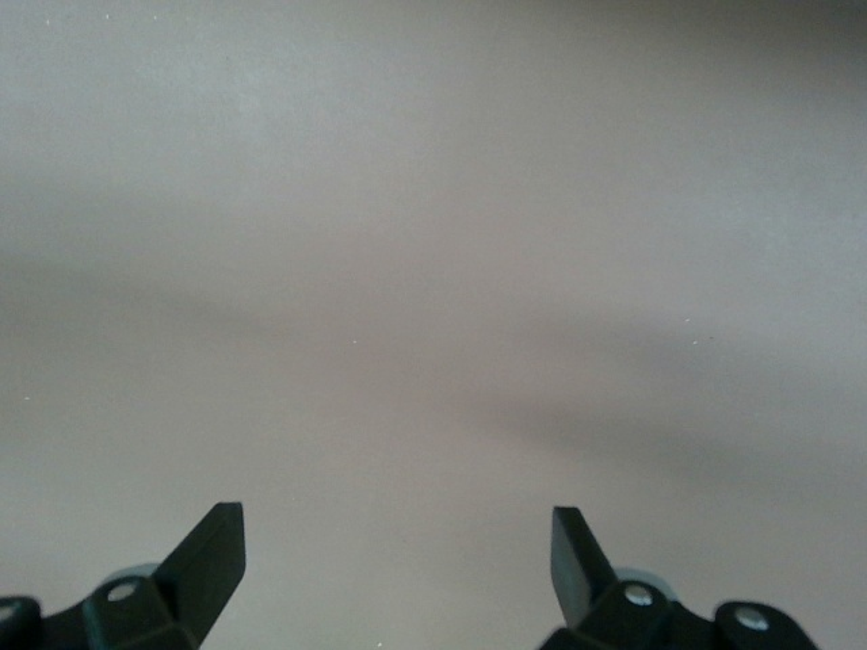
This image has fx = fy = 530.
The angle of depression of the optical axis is 75°.
